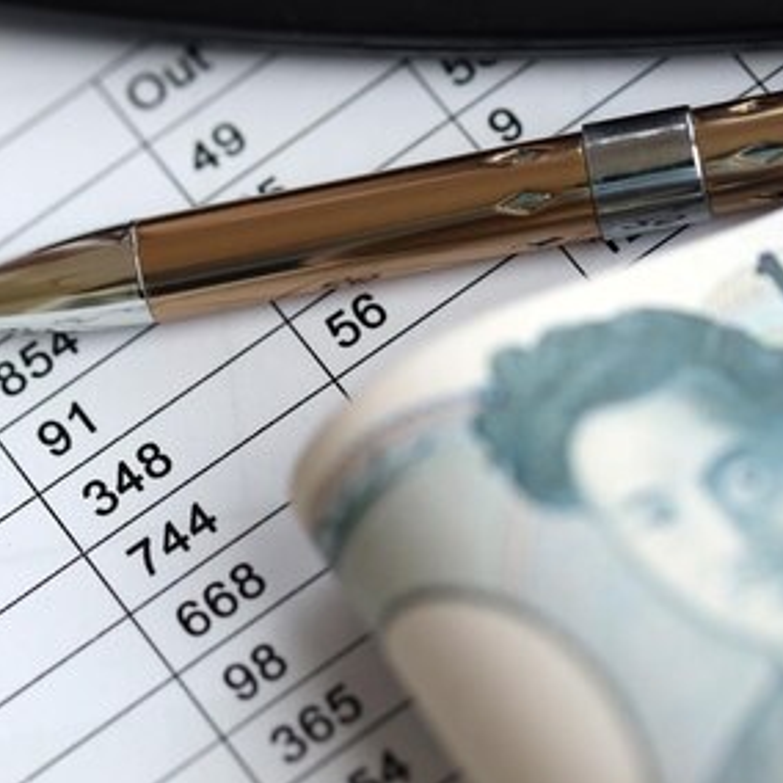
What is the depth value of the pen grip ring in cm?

~30.5 centimeters.

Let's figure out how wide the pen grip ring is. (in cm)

~1.1 centimeters.

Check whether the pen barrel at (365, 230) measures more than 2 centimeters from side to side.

No.

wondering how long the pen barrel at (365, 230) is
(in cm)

~4.4 centimeters.

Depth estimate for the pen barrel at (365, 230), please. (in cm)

~30.9 centimeters.

